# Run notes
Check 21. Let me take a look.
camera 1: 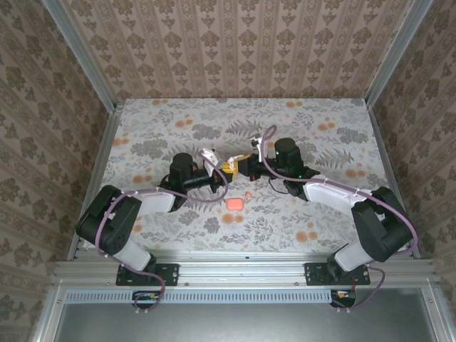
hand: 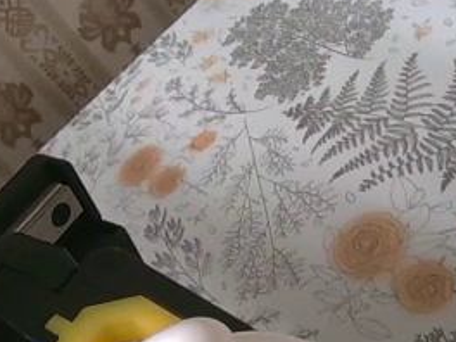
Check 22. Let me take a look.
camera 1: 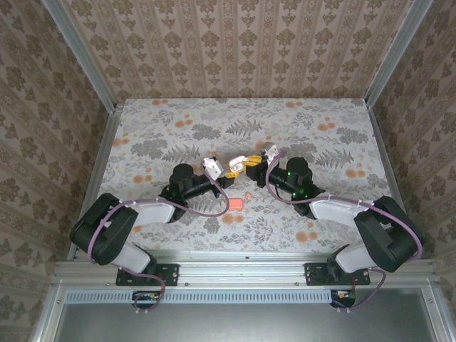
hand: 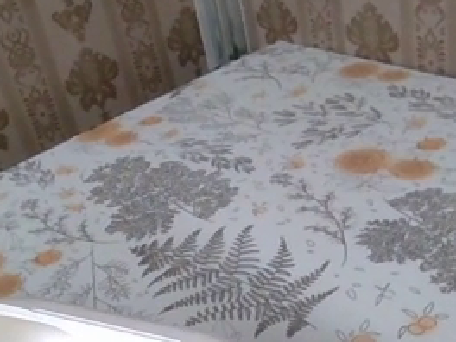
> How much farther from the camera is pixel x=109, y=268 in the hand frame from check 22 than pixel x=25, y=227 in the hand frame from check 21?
0.314 m
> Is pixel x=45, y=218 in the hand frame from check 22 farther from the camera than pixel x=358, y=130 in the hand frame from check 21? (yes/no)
yes
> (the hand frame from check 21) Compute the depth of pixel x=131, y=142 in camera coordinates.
approx. 0.534 m
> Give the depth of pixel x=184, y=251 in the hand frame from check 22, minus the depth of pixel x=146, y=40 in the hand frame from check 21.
-0.249 m
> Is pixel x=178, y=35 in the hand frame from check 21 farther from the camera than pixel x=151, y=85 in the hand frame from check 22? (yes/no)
no
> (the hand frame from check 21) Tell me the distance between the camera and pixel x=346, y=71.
approx. 0.446 m
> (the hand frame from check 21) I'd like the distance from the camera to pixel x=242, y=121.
approx. 0.470 m
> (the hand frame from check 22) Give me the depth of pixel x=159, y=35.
approx. 0.818 m
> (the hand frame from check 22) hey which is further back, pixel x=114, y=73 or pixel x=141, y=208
pixel x=114, y=73
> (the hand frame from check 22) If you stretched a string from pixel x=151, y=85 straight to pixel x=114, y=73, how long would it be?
approx. 0.053 m
